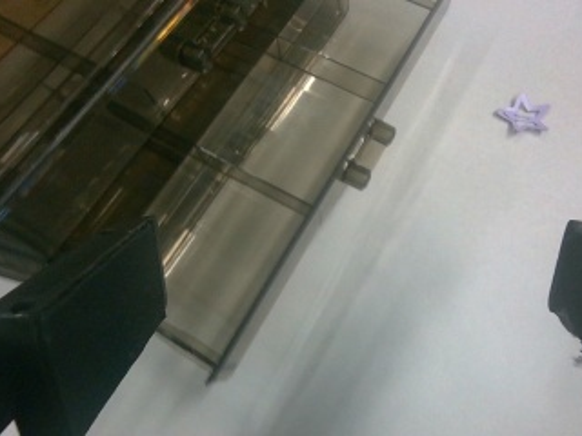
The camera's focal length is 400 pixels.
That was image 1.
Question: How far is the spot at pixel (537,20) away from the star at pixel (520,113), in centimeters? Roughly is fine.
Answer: 8 centimeters.

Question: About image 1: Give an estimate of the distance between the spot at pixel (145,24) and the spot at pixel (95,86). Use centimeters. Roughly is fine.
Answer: 3 centimeters.

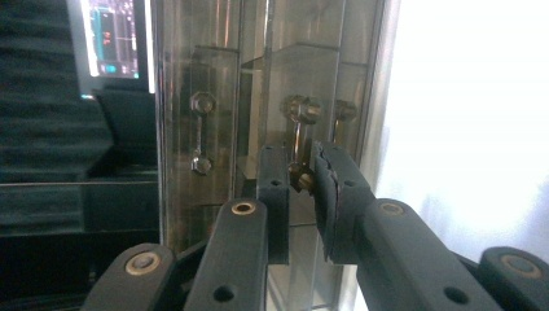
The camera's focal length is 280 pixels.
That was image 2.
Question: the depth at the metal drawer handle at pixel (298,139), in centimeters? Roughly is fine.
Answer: 12 centimeters.

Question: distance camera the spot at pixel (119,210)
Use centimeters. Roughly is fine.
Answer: 125 centimeters.

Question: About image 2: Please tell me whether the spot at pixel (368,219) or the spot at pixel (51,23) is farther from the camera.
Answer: The spot at pixel (51,23).

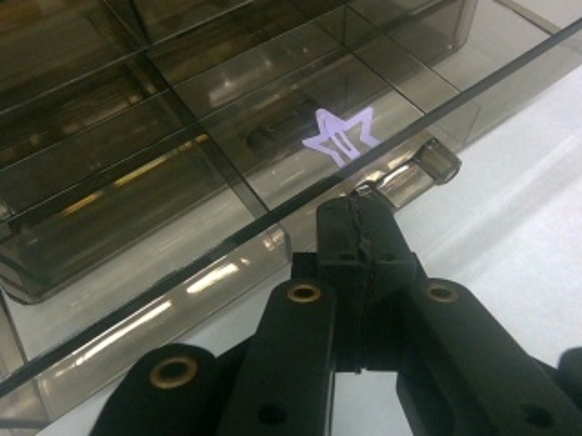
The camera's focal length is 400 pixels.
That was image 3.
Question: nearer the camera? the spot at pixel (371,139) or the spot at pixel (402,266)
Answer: The spot at pixel (402,266).

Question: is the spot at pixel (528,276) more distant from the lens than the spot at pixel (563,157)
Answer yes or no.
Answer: No.

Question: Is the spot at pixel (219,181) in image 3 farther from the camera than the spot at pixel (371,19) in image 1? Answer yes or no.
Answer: No.

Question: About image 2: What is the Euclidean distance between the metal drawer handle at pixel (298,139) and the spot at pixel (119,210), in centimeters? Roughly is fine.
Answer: 136 centimeters.

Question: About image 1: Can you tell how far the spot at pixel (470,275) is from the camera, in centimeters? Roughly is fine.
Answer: 20 centimeters.

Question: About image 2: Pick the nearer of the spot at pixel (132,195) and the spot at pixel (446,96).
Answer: The spot at pixel (446,96).

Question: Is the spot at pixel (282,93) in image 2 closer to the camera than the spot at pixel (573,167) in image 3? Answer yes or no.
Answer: Yes.

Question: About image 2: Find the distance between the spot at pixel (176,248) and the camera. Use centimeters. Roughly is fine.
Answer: 12 centimeters.

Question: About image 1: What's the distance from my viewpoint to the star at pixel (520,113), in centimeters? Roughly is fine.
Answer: 22 centimeters.

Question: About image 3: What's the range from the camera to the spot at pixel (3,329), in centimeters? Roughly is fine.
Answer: 14 centimeters.

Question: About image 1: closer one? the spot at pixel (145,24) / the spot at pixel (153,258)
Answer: The spot at pixel (153,258).

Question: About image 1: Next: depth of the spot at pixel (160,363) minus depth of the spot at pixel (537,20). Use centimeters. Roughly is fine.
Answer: -4 centimeters.

